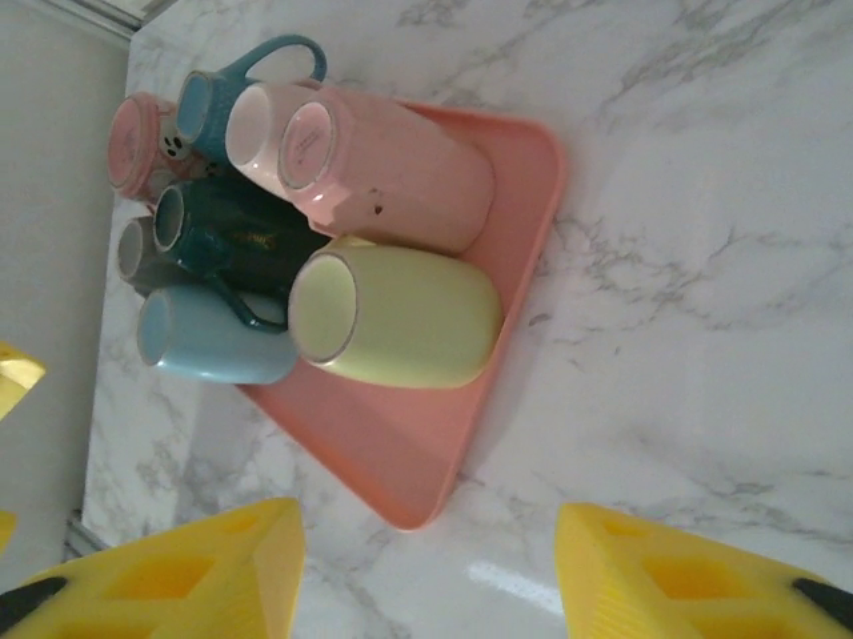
Input: If y grows downward from the top of the photo, does the pink mug at (371, 169) have a smaller y than the light blue mug at (191, 336)?
A) yes B) no
Output: A
Input: After applying np.flipud to the image, which would appear higher, the green mug at (241, 238) or the light blue mug at (191, 336)?
A) the light blue mug B) the green mug
Output: A
Input: If this photo were printed mirror-reversed across a two-page spread, which page would the light blue mug at (191, 336) be on, left or right?
A) left B) right
Output: B
